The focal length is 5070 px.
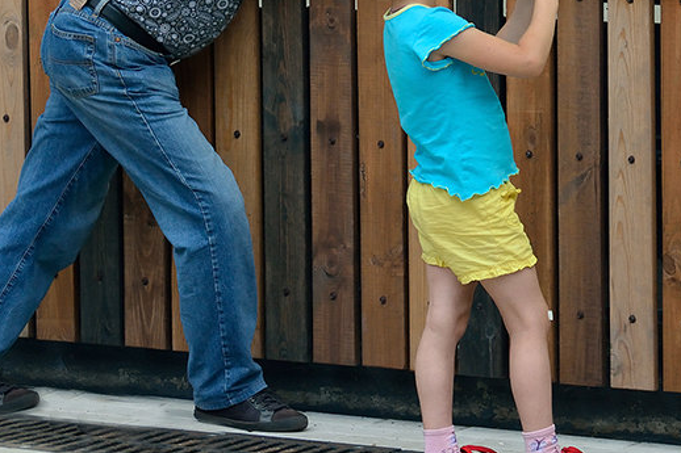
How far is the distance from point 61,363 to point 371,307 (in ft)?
3.87

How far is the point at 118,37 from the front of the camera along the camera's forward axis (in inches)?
458

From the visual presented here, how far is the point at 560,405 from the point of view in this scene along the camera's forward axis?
39.1 feet

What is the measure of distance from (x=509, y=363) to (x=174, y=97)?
996 millimetres

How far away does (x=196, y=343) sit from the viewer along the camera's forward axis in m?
11.9

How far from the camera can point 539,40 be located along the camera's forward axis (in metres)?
10.7

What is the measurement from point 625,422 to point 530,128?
0.75m

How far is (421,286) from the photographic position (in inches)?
470

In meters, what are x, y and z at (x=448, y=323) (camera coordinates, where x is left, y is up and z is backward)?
(-0.24, -0.21, -11.14)

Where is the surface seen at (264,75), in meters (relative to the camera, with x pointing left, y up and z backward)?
(0.18, 0.36, -12.14)

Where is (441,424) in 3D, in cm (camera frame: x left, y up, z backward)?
(-22, -43, -1099)

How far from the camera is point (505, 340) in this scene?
11.9 meters

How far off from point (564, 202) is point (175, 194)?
2.97ft

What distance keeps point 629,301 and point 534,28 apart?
1.05 m

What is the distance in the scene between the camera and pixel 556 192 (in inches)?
460

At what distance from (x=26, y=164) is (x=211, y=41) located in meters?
0.58

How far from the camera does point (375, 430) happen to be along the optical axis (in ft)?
39.7

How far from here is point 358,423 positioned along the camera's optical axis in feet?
40.1
